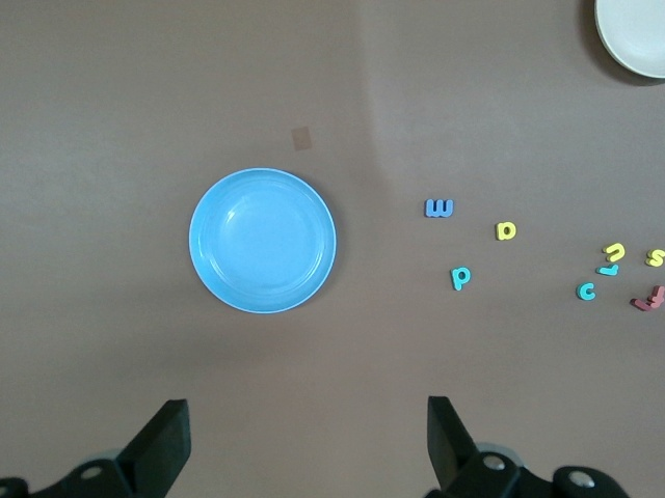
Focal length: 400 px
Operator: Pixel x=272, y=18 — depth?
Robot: 52.6 centimetres
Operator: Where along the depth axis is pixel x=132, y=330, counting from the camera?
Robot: 58.0 centimetres
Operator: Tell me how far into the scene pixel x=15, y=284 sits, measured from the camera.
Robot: 56.8 centimetres
